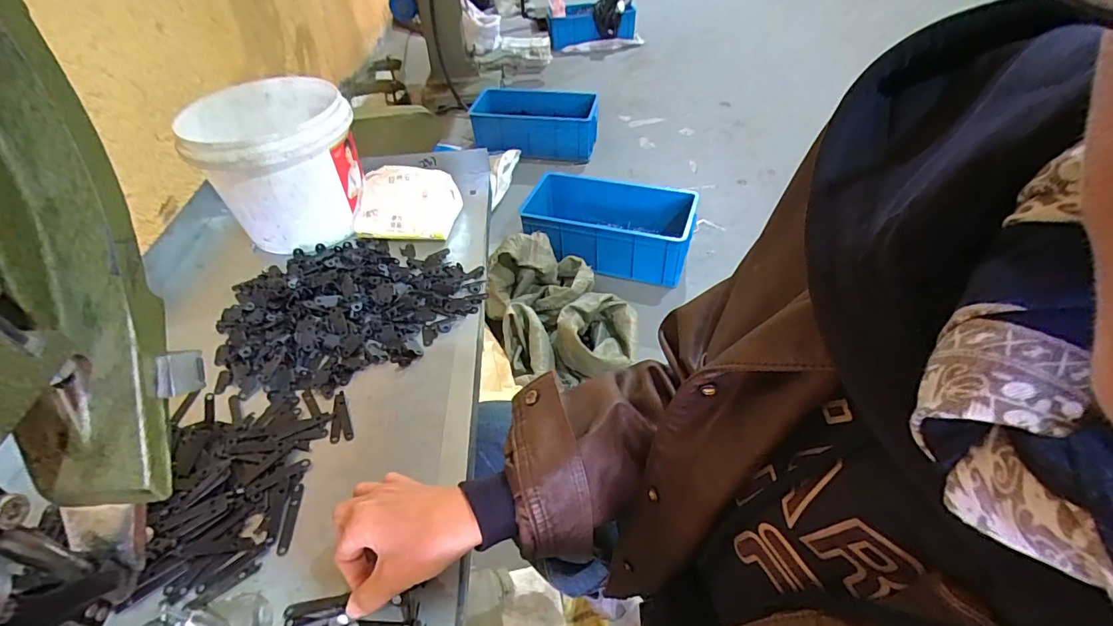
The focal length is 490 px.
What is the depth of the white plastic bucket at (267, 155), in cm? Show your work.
Opposite edges: (179, 155), (359, 156)
True size ≈ 22.6 cm
Size in pixels = √((359 - 179)² + (156 - 155)²) = 180 px
Depth = focal length · true size / size in pixels = 490 · 22.6 / 180 = 61.5 cm
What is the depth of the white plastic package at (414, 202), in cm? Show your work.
Opposite edges: (359, 202), (463, 202)
True size ≈ 13.1 cm
Size in pixels = 463 - 359 = 104 px
Depth = focal length · true size / size in pixels = 490 · 13.1 / 104 = 61.7 cm
